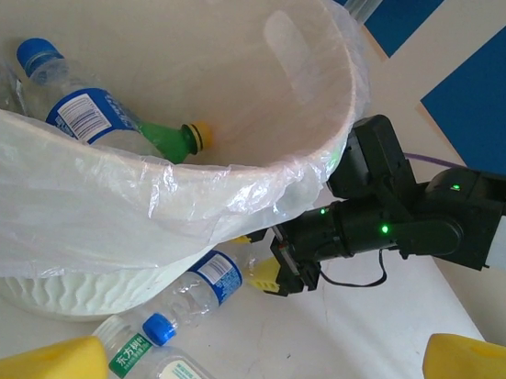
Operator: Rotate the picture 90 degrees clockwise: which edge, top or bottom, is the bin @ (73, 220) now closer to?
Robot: top
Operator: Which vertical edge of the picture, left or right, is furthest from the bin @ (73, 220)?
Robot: right
